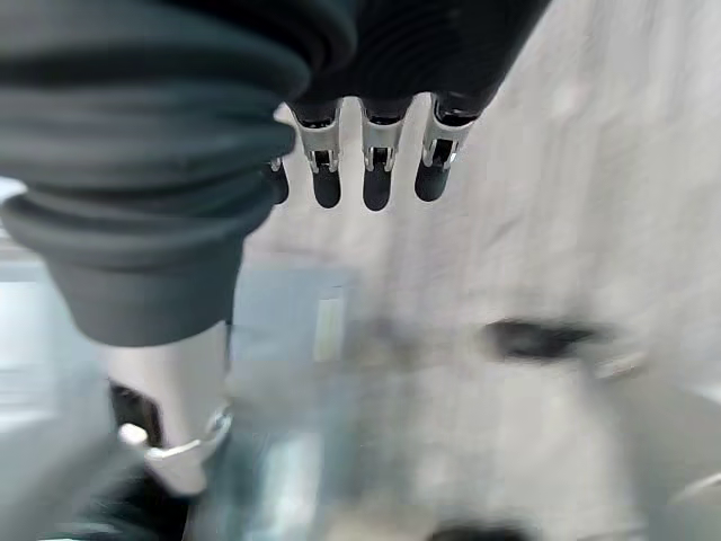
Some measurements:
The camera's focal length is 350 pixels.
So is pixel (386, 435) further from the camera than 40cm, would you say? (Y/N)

Y

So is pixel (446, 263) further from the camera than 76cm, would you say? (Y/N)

N

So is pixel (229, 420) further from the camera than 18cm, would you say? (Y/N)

N

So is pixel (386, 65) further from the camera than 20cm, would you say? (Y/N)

N

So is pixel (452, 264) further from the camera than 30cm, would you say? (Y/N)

Y

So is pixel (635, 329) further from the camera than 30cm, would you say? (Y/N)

Y

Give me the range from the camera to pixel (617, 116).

50.2cm

